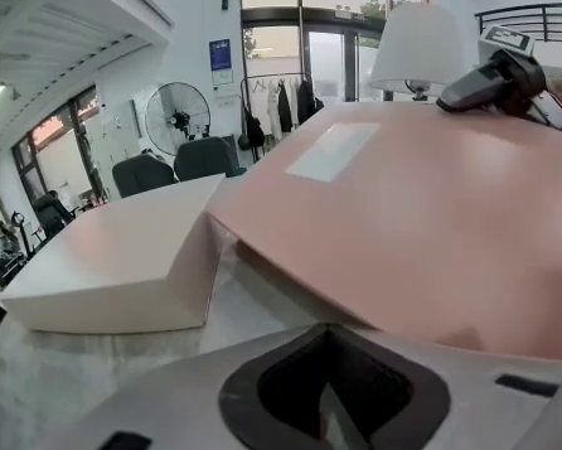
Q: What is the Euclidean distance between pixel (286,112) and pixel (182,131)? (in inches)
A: Just about 55.6 in.
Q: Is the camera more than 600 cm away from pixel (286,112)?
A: no
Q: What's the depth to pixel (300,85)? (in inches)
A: I'd estimate 93.7 in.
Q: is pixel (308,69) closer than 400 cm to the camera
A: yes
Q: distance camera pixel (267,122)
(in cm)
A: Estimated at 284.3 cm.
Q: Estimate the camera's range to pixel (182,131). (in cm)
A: Depth: 202.4 cm.
